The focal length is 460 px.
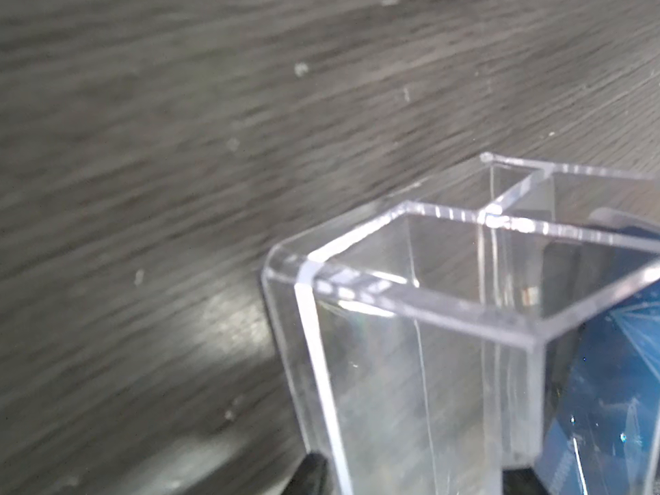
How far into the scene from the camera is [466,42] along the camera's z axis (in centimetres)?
9.1

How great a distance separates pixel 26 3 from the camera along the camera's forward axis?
0.056 meters

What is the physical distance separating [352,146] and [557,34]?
0.213 ft

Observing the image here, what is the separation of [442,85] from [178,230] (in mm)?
57

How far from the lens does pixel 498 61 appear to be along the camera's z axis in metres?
0.097

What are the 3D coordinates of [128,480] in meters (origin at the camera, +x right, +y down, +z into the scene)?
(-0.032, 0.035, 0.081)

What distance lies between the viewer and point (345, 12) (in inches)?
2.97

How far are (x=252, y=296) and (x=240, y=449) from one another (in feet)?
0.097

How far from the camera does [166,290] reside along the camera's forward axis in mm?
75

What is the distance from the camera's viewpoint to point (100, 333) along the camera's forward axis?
0.072 meters

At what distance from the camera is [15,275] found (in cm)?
6.4

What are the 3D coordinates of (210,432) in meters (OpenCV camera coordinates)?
(-0.020, 0.031, 0.087)

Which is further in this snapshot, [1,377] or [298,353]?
[298,353]

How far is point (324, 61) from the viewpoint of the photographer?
76mm

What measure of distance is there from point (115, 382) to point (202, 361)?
1.3 cm

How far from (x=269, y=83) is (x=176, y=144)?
0.016 metres

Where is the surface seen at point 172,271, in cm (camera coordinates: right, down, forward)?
(-2.3, 0.3, 7.4)

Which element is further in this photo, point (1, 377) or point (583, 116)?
point (583, 116)

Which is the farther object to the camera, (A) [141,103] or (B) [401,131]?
(B) [401,131]

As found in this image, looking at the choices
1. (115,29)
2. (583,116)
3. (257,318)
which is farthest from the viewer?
(583,116)

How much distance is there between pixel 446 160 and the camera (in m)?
0.098

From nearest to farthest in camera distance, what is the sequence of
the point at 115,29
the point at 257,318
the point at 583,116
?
the point at 115,29 < the point at 257,318 < the point at 583,116

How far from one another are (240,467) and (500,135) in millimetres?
88
